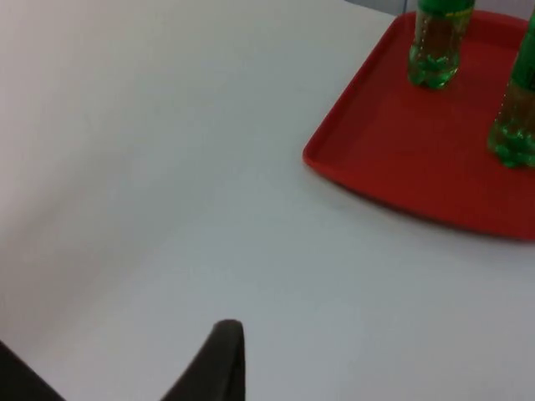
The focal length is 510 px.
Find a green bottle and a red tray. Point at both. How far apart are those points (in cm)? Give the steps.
Green bottle: at (443, 20), depth ≈ 56.5 cm
Red tray: at (402, 144), depth ≈ 57.1 cm
Offset in the image plane ≈ 14.1 cm
Depth offset = 57.1 - 56.5 = 0.6 cm
Total distance = sqrt(offset in the image plane^2 + depth offset^2) = sqrt(14.1^2 + 0.6^2) = 14.1 cm
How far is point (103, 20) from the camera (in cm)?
79.0
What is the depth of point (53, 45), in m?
0.75
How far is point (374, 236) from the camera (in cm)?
48.9
